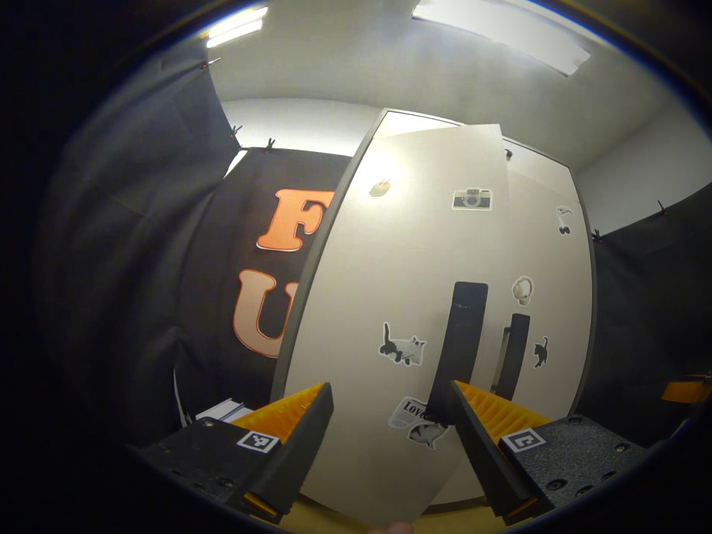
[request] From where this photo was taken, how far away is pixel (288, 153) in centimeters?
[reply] 100.2 cm
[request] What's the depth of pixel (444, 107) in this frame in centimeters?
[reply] 151.9 cm
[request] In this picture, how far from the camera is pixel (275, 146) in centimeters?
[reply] 107.5 cm
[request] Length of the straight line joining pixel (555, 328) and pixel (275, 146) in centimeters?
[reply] 139.7 cm
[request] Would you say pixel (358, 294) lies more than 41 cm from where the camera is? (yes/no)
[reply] no
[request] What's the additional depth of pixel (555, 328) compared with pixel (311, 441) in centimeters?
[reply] 16.7 cm
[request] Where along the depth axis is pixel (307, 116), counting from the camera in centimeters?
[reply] 174.0 cm
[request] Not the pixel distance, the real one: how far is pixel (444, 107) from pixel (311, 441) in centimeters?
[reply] 234.3 cm
